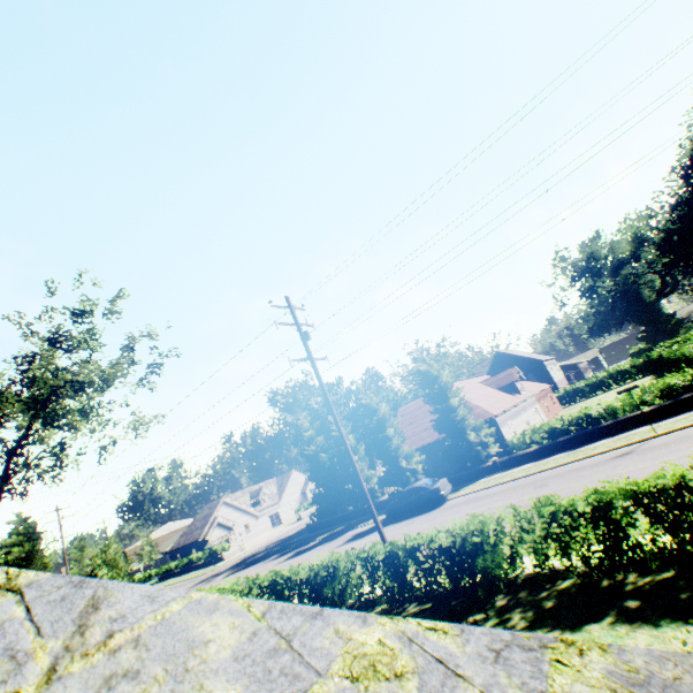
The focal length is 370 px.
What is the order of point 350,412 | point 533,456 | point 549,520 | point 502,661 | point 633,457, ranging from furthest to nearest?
1. point 350,412
2. point 533,456
3. point 633,457
4. point 549,520
5. point 502,661

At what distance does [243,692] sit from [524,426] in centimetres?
3706

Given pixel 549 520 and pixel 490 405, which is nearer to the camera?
pixel 549 520

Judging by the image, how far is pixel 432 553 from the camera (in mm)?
10463

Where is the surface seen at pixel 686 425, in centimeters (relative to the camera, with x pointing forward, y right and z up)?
(1657, 1553, -365)

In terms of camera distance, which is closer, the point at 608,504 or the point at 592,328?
the point at 608,504

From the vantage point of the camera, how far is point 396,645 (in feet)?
2.67

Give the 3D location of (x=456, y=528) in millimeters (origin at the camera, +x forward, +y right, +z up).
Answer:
(10021, 3021, -5024)

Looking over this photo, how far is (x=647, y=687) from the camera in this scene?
79cm

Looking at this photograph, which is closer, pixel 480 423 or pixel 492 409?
pixel 480 423

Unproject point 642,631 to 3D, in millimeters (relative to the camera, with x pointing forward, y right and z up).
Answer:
(6242, 5100, -4915)

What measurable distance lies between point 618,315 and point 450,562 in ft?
282

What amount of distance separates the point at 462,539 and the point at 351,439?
24973 mm

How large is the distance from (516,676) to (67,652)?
907 millimetres

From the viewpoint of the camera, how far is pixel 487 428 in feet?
89.7

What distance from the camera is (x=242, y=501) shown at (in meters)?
63.1

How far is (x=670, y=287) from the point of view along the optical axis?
72649 millimetres

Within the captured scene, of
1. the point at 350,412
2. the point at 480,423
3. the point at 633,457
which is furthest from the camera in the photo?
the point at 350,412

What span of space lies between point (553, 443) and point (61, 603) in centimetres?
2656

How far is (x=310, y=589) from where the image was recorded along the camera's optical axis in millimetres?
13178

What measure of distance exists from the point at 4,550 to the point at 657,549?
52.2 metres

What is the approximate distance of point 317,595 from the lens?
1303 centimetres

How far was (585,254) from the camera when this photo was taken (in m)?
73.1
